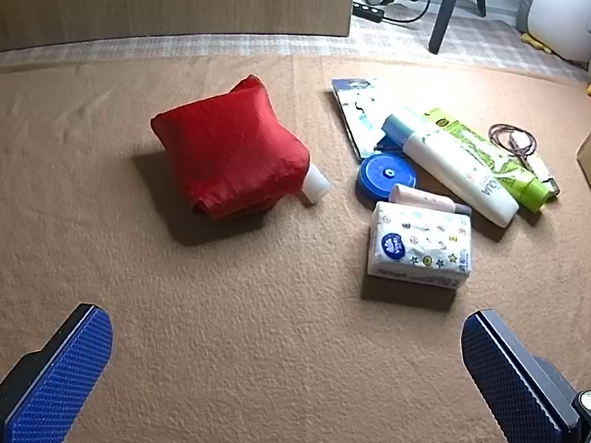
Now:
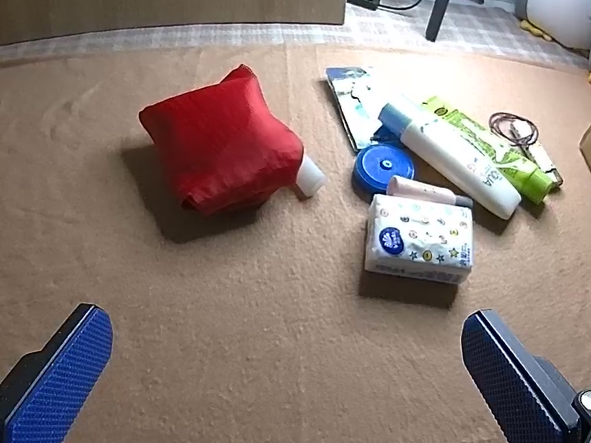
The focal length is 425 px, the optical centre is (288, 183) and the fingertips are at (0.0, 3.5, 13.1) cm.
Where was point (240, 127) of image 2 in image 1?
[249, 136]
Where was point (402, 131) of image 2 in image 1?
[405, 142]
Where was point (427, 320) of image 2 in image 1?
[427, 324]
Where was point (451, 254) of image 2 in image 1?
[450, 259]
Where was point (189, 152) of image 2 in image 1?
[199, 159]
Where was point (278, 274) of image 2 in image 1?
[284, 278]
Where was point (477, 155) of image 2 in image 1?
[476, 165]
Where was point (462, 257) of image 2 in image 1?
[461, 263]
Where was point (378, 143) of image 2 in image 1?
[381, 152]
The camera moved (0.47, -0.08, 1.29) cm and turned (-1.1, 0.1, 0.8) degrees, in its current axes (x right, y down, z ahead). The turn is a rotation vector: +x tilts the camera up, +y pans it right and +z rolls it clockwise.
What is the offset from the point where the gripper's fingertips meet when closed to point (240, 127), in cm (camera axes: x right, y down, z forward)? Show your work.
Match in image 1: (249, 136)
Lens distortion: small
Without the rotation = (249, 136) rotated by (1.1, -0.1, -0.8) degrees = (247, 128)
Disparity in x = 247 - 240 = 7 px, too small to triangulate
Depth ≈ 31.6 cm
Right of the camera = (x - centre x) * depth / focal length = (240 - 288) * 31.6 / 425 = -3.6 cm
Down from the camera = (y - centre y) * depth / focal length = (127 - 183) * 31.6 / 425 = -4.2 cm
Offset = (right, down, depth) - fingertips = (-3.6, -4.2, 31.6) - (0.0, 3.5, 13.1) = (-3.6, -7.7, 18.5) cm
Between the fingers? no
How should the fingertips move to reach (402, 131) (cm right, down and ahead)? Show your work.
Match in image 1: (405, 142)
Lens distortion: small
Without the rotation = (405, 142) rotated by (1.1, -0.1, -0.8) degrees = (404, 132)
Disparity in x = 404 - 402 = 2 px, too small to triangulate
Depth ≈ 35.4 cm
Right of the camera ≈ 9.8 cm
Down from the camera ≈ -4.5 cm
Offset = (right, down, depth) - fingertips = (9.8, -4.5, 35.4) - (0.0, 3.5, 13.1) = (9.8, -8.0, 22.3) cm
Between the fingers? no
